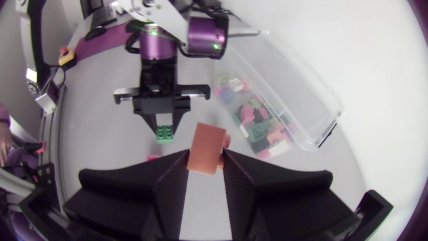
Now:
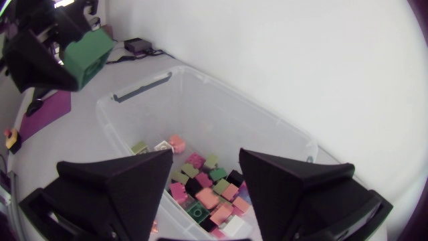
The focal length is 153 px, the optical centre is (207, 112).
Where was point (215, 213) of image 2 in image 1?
[270, 135]
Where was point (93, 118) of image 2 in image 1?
hidden
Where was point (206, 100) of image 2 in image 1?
[281, 58]
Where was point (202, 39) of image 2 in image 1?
[272, 13]
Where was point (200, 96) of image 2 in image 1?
[277, 54]
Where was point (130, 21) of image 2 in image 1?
out of view
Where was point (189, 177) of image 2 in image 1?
[254, 108]
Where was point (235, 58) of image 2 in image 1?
[296, 37]
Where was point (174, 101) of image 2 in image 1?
[255, 52]
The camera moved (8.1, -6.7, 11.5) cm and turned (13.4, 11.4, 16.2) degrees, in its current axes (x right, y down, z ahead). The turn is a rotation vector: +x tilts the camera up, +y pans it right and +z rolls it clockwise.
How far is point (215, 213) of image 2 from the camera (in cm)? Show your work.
Match in image 1: (270, 135)
Lens distortion: too large to triangulate
Estimated depth ≈ 19.5 cm
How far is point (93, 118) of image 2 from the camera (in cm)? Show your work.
Match in image 1: hidden, so can't triangulate
Estimated depth ≈ 38.5 cm
